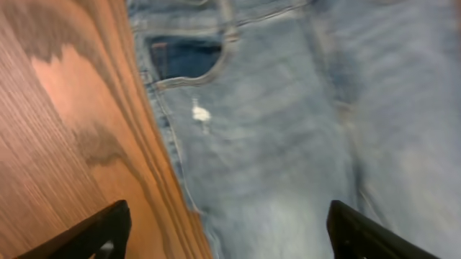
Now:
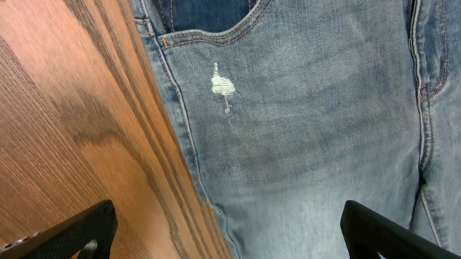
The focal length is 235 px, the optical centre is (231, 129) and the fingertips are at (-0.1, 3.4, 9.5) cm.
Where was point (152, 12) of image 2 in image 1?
[151, 67]
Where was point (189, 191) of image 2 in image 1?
[177, 202]
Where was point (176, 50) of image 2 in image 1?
[167, 91]
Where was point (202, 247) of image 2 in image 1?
[191, 257]
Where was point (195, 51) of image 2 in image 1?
[180, 91]
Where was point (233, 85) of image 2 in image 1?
[208, 113]
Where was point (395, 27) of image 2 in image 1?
[312, 71]
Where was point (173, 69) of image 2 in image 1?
[165, 104]
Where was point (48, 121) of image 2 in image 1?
[68, 148]
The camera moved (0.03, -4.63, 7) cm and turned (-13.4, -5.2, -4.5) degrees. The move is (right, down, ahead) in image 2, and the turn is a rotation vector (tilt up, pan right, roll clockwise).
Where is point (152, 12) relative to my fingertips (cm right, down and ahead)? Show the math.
Same point in image 1: (151, 67)
Lens distortion: small
Without the rotation = (151, 67) rotated by (13.4, 5.2, 4.5) degrees = (175, 0)
Parallax in x = 175 - 152 = 23 px
Pixels from centre = 175 - 231 = -56 px
Depth = (focal length * move right - pixels from centre * move ahead) / parallax = (235 * 0.03 - (-56) * 7) / 23 = (7.05 - (-392)) / 23 = 399.05 / 23 = 17.4 cm
Right of the camera = (x - centre x) * depth / focal length = (152 - 231) * 17.4 / 235 = -5.8 cm
Down from the camera = (y - centre y) * depth / focal length = (12 - 129) * 17.4 / 235 = -8.7 cm
From the fingertips = (right, down, depth) - fingertips = (-5.8, -8.7, 17.4) - (-0.1, 3.4, 9.5) = (-5.7, -12.1, 7.9) cm
Between the fingers? no
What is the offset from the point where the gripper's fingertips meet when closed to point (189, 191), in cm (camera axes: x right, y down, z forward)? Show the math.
Same point in image 1: (177, 202)
Lens distortion: small
Without the rotation = (177, 202) rotated by (13.4, 5.2, 4.5) degrees = (198, 141)
Parallax in y = 141 - 191 = -50 px
Pixels from centre = 141 - 129 = 12 px
Depth = (focal length * move down - pixels from centre * move ahead) / parallax = (235 * (-4.63) - 12 * 7) / (-50) = (-1088.05 - 84) / (-50) = -1172.05 / (-50) = 23.4 cm
Right of the camera = (x - centre x) * depth / focal length = (189 - 231) * 23.4 / 235 = -4.2 cm
Down from the camera = (y - centre y) * depth / focal length = (191 - 129) * 23.4 / 235 = 6.2 cm
From the fingertips = (right, down, depth) - fingertips = (-4.2, 6.2, 23.4) - (-0.1, 3.4, 9.5) = (-4.1, 2.8, 13.9) cm
Between the fingers? no
